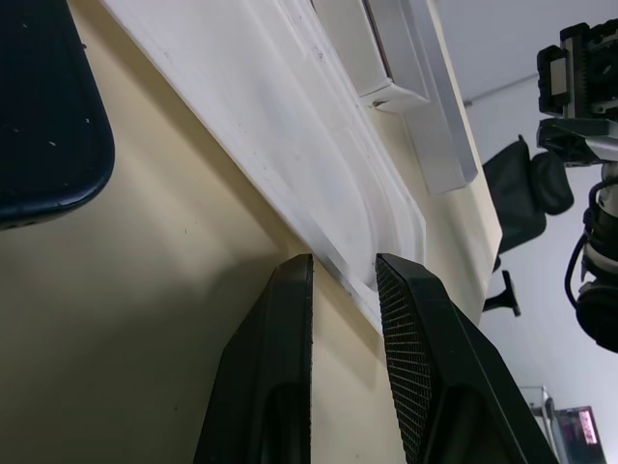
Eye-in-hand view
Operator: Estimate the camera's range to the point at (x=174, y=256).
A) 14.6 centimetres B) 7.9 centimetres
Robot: B) 7.9 centimetres
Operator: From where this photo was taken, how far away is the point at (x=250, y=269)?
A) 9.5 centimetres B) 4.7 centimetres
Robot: A) 9.5 centimetres
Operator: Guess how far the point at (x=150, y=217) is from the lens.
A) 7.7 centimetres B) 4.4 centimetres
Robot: A) 7.7 centimetres
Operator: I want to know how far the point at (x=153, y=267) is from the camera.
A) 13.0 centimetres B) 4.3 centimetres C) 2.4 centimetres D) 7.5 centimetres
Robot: D) 7.5 centimetres
